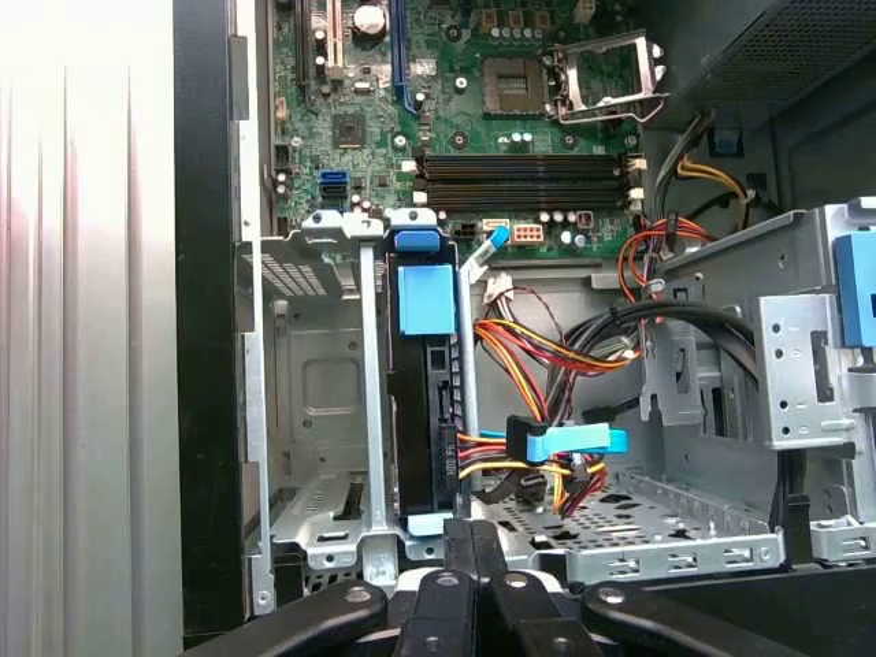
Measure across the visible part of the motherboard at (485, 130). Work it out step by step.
Real span ≈ 24.7 cm
Edge pixels: (274, 130), (638, 130)
Apparent span = 638 - 274 = 364 px
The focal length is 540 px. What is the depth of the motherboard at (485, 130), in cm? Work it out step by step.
Distance from the camera = focal length · real span / apparent span = 540 · 24.7 / 364 = 36.6 cm
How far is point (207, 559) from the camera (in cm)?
17.5
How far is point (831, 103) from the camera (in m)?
0.34
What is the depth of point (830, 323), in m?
0.22
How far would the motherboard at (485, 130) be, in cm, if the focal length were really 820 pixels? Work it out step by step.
Distance from the camera = focal length · real span / apparent span = 820 · 24.7 / 364 = 55.6 cm
